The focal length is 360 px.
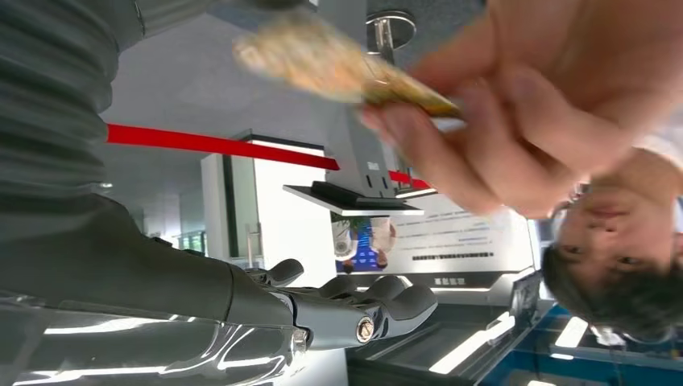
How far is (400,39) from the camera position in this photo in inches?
83.54

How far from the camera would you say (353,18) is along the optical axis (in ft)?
4.907

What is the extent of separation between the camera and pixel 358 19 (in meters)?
1.509

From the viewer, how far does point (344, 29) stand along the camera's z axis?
145.7 cm
